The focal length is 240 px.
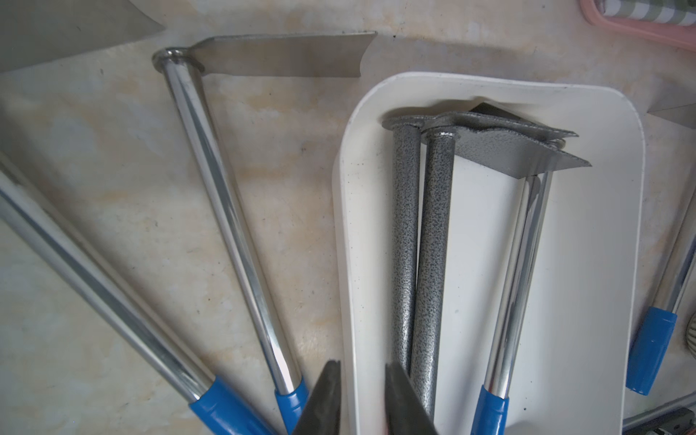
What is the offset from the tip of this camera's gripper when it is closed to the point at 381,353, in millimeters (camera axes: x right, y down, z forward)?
(28, 67, 142)

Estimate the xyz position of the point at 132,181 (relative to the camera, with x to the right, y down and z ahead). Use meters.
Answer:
(-0.157, -0.028, 0.173)

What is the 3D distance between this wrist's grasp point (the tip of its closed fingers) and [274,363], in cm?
12.5

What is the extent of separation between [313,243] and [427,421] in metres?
0.16

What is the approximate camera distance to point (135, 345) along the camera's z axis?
0.540ft

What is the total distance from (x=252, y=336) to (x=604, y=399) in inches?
13.13

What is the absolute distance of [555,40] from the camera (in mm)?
252

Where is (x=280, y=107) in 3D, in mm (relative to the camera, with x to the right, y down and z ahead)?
(-58, -87, 194)

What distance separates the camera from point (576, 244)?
0.805 ft

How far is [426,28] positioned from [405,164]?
12.5 centimetres

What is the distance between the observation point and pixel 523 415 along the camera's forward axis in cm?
29.3

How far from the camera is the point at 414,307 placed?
0.21 m

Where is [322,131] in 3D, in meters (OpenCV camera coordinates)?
(-0.025, -0.073, 0.204)

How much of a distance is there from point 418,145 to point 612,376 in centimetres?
27.0

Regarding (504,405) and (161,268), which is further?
(504,405)

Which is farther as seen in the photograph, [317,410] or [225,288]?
[225,288]

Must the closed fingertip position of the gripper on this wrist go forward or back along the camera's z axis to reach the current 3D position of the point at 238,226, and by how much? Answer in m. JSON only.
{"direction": "forward", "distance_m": 0.077}

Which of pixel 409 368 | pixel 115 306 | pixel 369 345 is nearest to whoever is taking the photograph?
pixel 115 306

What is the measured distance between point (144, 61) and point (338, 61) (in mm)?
134

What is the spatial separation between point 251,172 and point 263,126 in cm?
3.5

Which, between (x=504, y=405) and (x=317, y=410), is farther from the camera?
(x=504, y=405)

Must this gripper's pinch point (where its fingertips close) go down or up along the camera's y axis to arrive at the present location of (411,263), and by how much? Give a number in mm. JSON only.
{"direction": "up", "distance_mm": 20}

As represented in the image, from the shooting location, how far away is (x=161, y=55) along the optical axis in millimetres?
145

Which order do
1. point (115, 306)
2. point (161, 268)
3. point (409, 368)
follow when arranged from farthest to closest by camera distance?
point (409, 368)
point (161, 268)
point (115, 306)

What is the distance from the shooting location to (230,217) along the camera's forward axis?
17.0cm

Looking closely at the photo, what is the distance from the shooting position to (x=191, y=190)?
7.23 inches

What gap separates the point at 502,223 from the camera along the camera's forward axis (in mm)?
256
